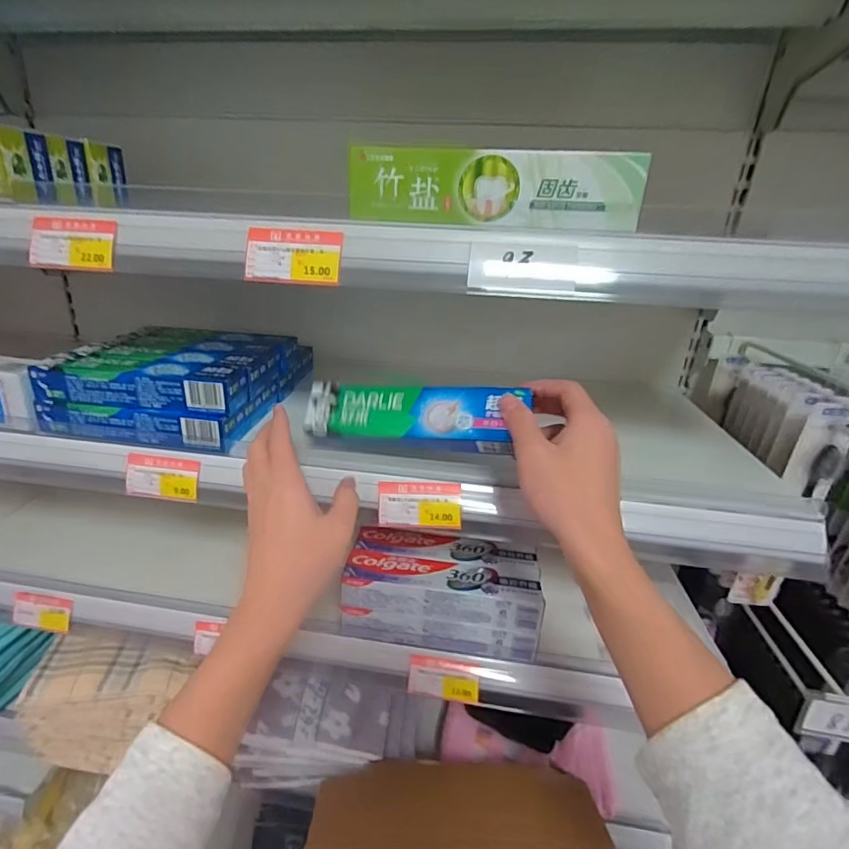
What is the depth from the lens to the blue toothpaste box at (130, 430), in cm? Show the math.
Edge pixels: (36, 420), (247, 432)
Actual size across the view ~ 19.8 cm
Size in the image = sqrt((247 - 36)**2 + (432 - 420)**2) = 211 px
Focal length ~ 500 px
Distance from the camera = focal length * actual size / size in the image = 500 * 19.8 / 211 = 46.9 cm
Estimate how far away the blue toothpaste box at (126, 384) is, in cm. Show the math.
Edge pixels: (30, 369), (248, 391)
Actual size across the view ~ 20.2 cm
Size in the image = sqrt((248 - 30)**2 + (391 - 369)**2) = 219 px
Distance from the camera = focal length * actual size / size in the image = 500 * 20.2 / 219 = 46.1 cm
